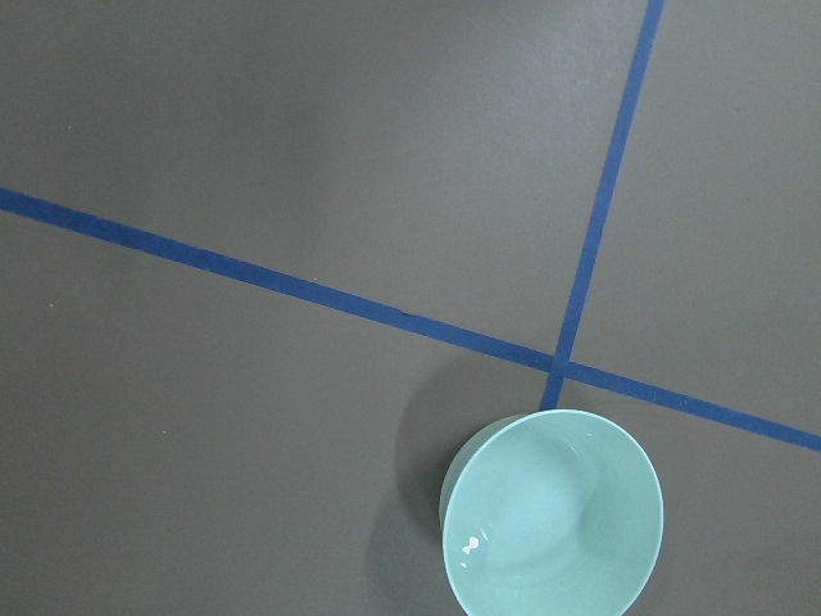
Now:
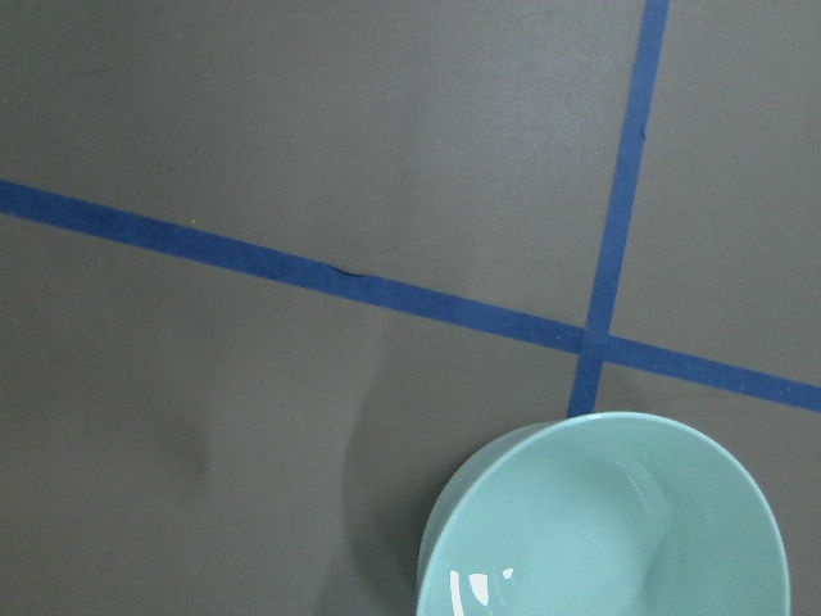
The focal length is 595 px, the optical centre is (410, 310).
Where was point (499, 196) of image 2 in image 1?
[505, 269]
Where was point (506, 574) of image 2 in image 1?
[494, 508]
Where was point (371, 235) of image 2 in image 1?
[423, 291]
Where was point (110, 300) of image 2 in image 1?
[263, 326]
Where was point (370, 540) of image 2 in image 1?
[411, 482]
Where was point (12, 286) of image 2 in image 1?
[205, 314]
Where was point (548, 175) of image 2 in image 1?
[537, 256]
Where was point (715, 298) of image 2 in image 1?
[640, 340]
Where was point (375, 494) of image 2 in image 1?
[415, 454]
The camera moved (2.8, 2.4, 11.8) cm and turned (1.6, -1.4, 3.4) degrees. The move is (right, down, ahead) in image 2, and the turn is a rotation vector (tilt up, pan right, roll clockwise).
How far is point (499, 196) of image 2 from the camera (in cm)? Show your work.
Same point in image 1: (505, 269)
Lens distortion: small
Corrected for the turn = (505, 269) rotated by (-1.6, 1.4, -3.4) degrees = (518, 280)
Shift in y = 280 - 196 = 84 px
Pixels from centre = 280 - 310 = -30 px
Depth = (focal length * move down - pixels from centre * move ahead) / shift = (595 * 2.4 - (-30) * 11.8) / 84 = (1428 - (-354)) / 84 = 1782 / 84 = 21.2 cm
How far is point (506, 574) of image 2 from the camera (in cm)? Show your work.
Same point in image 1: (494, 508)
Lens distortion: small
Corrected for the turn = (494, 508) rotated by (-1.6, 1.4, -3.4) degrees = (522, 522)
Shift in y = 522 - 574 = -52 px
Pixels from centre = 522 - 310 = 212 px
Depth = (focal length * move down - pixels from centre * move ahead) / shift = (595 * 2.4 - 212 * 11.8) / (-52) = (1428 - 2501.6) / (-52) = -1073.6 / (-52) = 20.6 cm
